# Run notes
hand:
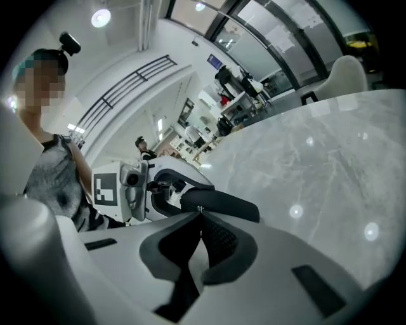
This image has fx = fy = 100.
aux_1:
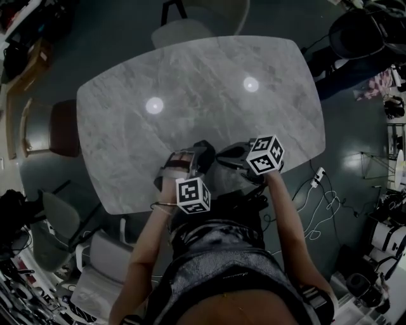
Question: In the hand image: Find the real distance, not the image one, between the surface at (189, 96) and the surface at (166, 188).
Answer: 4.47 m

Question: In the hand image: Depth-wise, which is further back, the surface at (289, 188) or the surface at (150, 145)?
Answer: the surface at (150, 145)

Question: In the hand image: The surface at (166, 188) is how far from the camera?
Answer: 0.20 m

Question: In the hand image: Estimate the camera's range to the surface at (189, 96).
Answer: 3.52 m

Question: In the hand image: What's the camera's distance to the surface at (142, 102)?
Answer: 1.88 m

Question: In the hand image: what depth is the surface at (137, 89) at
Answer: 1.76 m

